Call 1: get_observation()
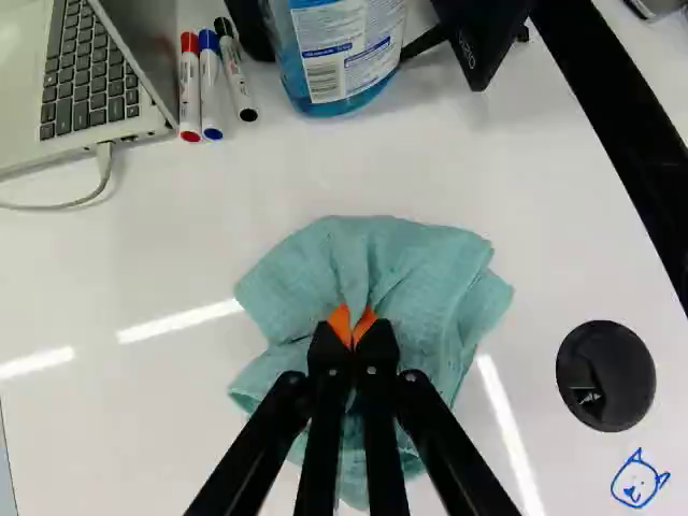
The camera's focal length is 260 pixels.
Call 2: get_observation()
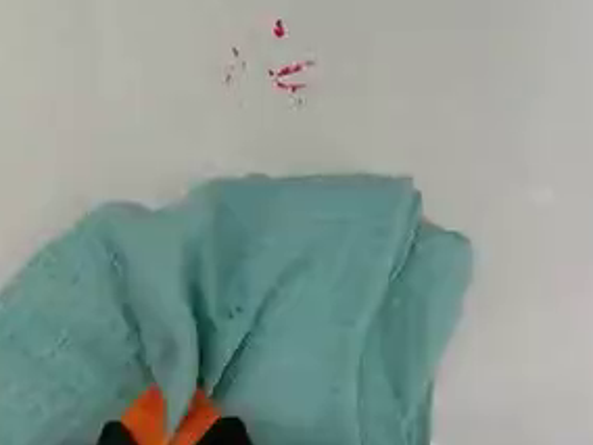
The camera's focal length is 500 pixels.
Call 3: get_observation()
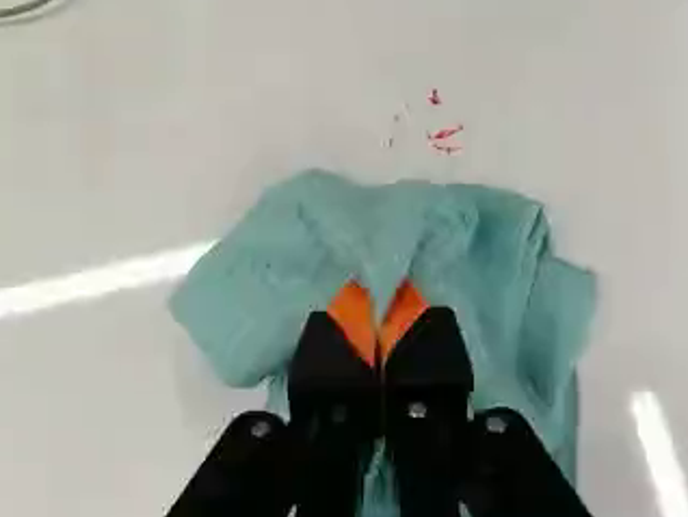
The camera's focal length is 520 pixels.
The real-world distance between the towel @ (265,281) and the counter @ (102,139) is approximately 5.9 inches.
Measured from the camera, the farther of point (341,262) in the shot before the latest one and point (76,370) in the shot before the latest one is point (341,262) in the shot before the latest one.
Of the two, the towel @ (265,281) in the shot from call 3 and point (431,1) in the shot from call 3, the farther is point (431,1) in the shot from call 3.
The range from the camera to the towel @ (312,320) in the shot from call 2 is 8.0 inches.
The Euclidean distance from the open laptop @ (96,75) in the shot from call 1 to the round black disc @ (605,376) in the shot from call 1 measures 21.6 inches.
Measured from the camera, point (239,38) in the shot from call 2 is 10.3 inches away.
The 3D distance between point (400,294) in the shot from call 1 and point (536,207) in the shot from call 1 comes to 6.4 inches.
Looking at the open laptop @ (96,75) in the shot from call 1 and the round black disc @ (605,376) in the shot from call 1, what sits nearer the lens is the round black disc.
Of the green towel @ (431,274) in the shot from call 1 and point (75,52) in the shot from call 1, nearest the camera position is the green towel @ (431,274) in the shot from call 1.
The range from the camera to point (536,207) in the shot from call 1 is 9.3 inches.
